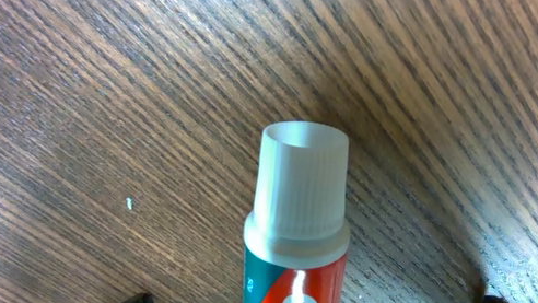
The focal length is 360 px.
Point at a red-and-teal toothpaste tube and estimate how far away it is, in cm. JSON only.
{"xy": [297, 230], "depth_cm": 6.6}
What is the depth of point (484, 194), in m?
0.085
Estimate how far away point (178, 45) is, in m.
0.071
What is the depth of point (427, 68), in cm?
7.3
